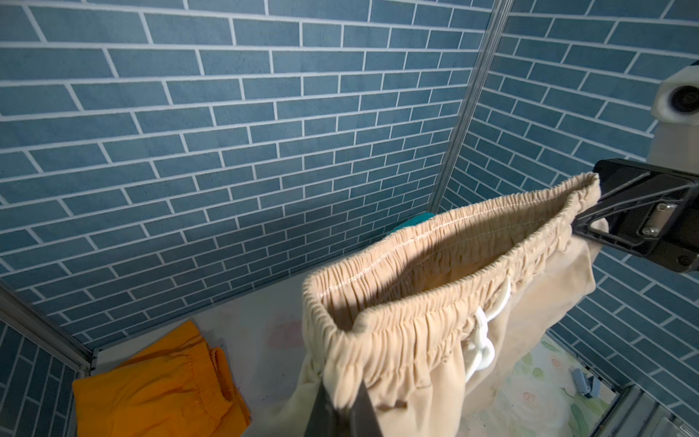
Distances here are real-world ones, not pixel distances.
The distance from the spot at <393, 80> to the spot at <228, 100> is 0.406m.
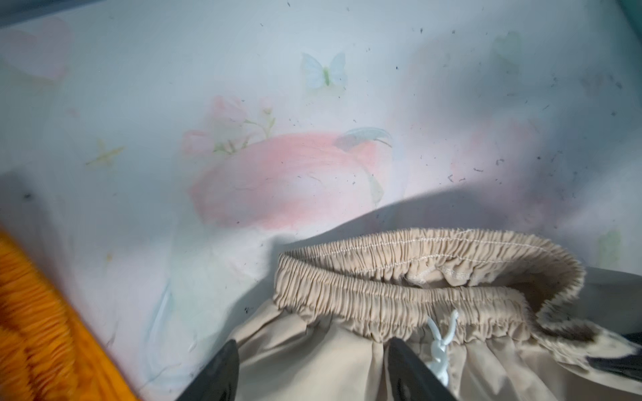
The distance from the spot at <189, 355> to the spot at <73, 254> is 0.113m.
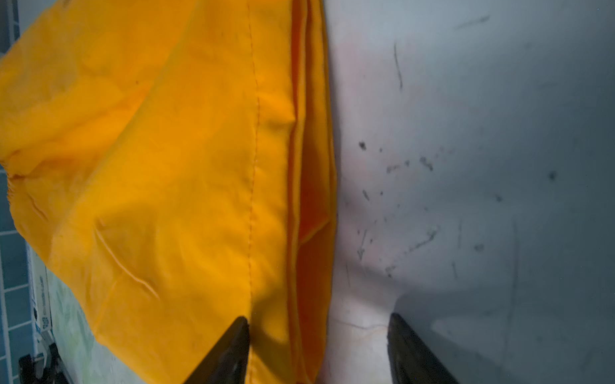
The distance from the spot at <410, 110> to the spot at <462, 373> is 0.095m.
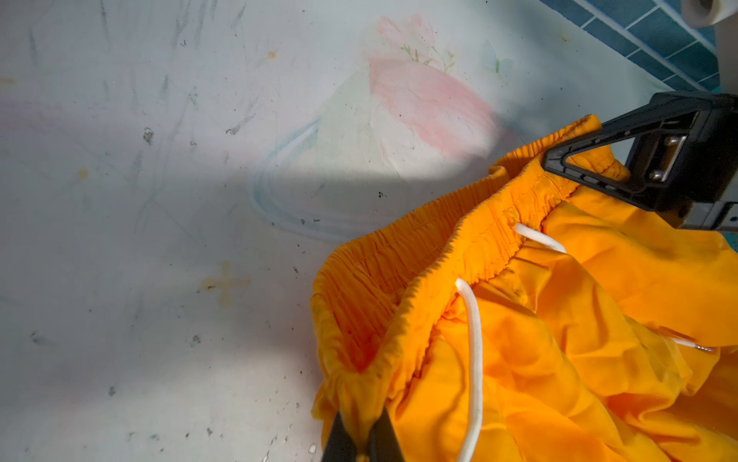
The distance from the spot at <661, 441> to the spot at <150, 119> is 0.388m.
